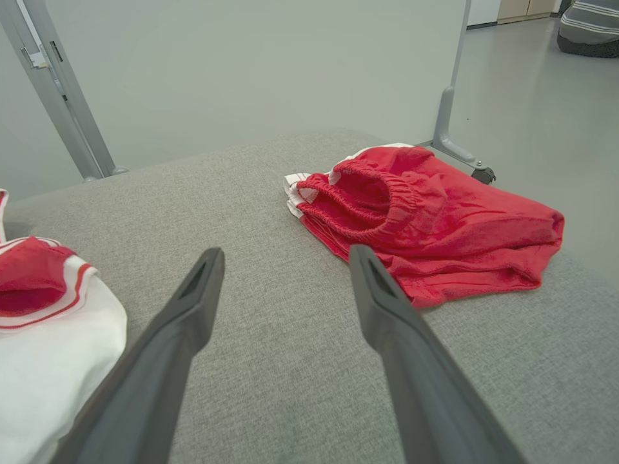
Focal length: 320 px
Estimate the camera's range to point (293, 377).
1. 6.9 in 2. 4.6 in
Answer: 1. 6.9 in
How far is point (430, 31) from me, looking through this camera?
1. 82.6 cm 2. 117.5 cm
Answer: 1. 82.6 cm
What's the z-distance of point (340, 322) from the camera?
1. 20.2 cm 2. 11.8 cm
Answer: 1. 20.2 cm
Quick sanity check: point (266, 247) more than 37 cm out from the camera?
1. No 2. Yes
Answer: 1. No
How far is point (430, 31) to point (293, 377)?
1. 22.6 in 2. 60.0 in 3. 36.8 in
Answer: 3. 36.8 in
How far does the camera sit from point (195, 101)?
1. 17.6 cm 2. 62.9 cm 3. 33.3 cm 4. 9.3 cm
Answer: 2. 62.9 cm
